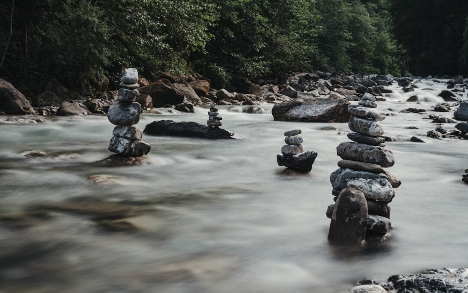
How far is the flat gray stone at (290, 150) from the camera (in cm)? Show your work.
Edge pixels: (281, 150), (303, 150)
Real span ≈ 35.1 cm
Apparent span = 303 − 281 = 22 px
Focal length ≈ 460 px
Distance = focal length × real span / apparent span = 460 × 35.1 / 22 = 733.9 cm
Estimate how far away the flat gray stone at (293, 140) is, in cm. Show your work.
Edge pixels: (284, 140), (303, 140)
Real span ≈ 29.5 cm
Apparent span = 303 − 284 = 19 px
Distance = focal length × real span / apparent span = 460 × 29.5 / 19 = 714.2 cm
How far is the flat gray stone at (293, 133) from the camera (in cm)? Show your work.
Edge pixels: (284, 134), (301, 131)
Real span ≈ 27.6 cm
Apparent span = √((301 − 284)² + (134 − 131)²) = 17 px
Distance = focal length × real span / apparent span = 460 × 27.6 / 17 = 746.8 cm
